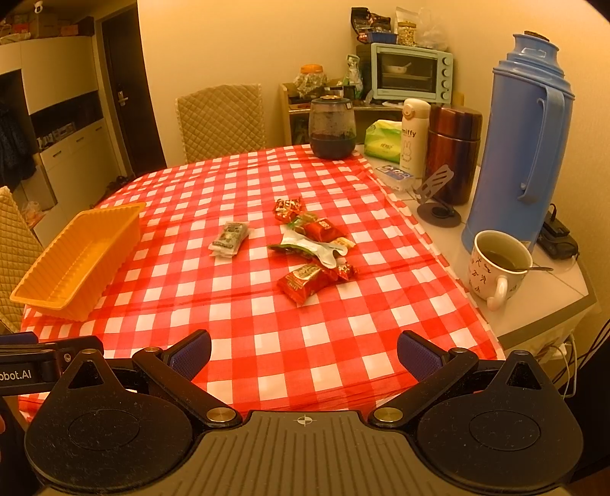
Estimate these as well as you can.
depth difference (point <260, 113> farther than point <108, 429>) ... 1.209m.
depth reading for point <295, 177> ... 0.644m.
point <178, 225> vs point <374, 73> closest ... Point <178, 225>.
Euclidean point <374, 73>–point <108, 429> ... 1.463m.
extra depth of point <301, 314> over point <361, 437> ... 0.290m.
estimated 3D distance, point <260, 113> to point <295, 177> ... 0.835m.
